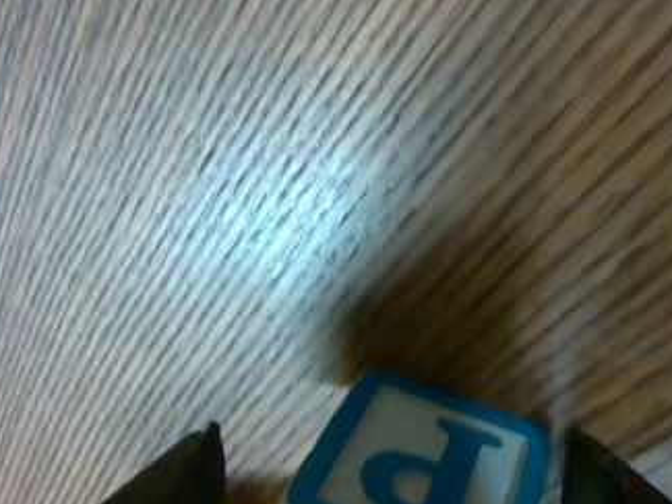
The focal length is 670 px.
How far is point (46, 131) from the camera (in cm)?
10.8
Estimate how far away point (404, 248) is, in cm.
9.3
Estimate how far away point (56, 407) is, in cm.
13.9
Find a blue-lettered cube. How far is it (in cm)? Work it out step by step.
Position in the image: (420, 482)
Edge pixels: (295, 480), (538, 501)
Size in pixels = sqrt((538 - 295)^2 + (501 - 480)^2) = 244 px
True size ≈ 3.1 cm
Depth = focal length * true size / size in pixels = 670 * 3.1 / 244 = 8.5 cm
